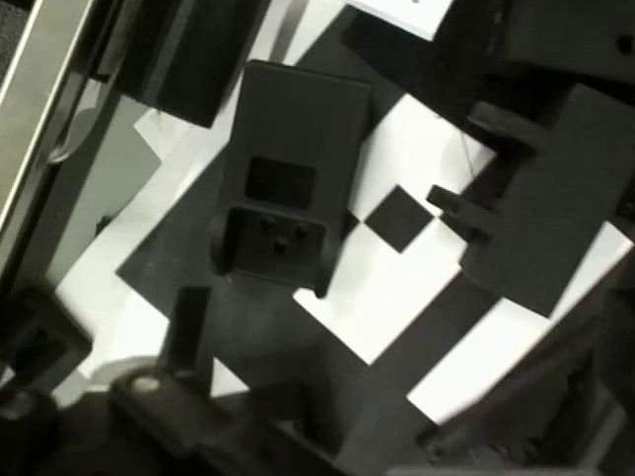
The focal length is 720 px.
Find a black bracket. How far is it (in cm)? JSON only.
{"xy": [301, 122], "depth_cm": 24.6}
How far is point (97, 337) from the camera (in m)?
0.305
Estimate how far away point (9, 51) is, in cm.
102.8
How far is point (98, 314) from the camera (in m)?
0.304
